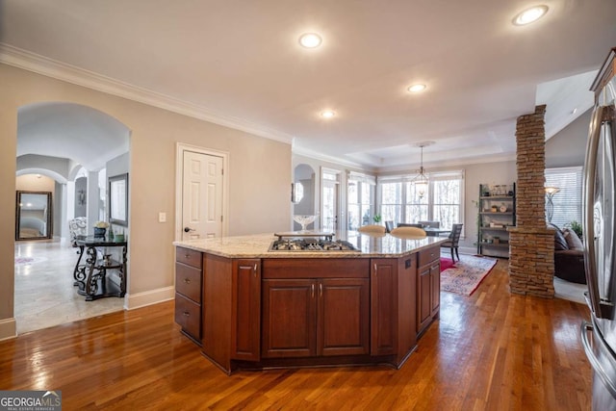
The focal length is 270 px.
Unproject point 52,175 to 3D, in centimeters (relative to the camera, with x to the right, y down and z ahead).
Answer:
(-849, -99, 900)

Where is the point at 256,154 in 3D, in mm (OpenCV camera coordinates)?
(-906, -897, 4762)

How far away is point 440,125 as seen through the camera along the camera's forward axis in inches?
186

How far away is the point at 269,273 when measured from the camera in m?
2.06

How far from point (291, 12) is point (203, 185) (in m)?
2.71

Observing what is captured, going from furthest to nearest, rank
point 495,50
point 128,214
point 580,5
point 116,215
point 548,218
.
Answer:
point 548,218, point 116,215, point 128,214, point 495,50, point 580,5

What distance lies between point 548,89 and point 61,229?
1448 cm

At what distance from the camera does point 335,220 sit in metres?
7.84

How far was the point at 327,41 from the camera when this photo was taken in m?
2.34

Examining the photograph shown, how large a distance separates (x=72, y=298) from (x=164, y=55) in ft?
11.1

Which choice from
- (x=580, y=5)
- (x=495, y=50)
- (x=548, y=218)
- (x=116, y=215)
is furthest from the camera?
(x=548, y=218)

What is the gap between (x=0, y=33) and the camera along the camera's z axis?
2264mm

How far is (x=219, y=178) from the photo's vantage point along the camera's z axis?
13.8ft

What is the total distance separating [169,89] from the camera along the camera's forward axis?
335 centimetres

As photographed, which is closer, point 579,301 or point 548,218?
point 579,301

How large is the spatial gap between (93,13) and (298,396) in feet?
10.3

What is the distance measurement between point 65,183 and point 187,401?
10815 mm

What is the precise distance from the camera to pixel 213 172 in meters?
4.13

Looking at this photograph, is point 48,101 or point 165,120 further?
point 165,120

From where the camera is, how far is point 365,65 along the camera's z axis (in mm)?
2746

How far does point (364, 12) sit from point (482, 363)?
9.45ft

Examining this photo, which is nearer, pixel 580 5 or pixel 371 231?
pixel 580 5

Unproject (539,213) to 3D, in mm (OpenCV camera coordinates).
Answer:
(3363, 112, 3934)
